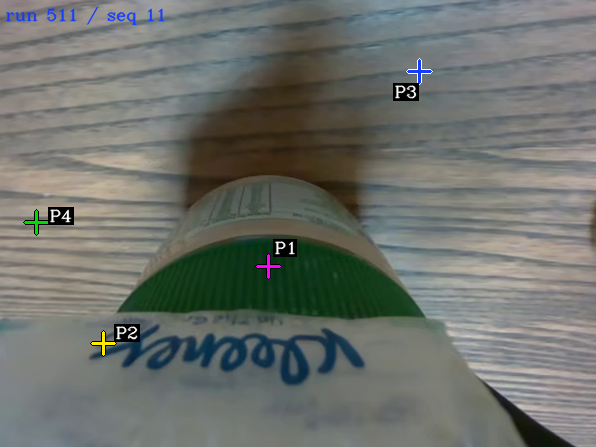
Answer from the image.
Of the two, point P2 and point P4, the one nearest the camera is point P2.
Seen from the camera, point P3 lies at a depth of 0.122m.
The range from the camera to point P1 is 0.081m.
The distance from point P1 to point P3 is 0.079m.
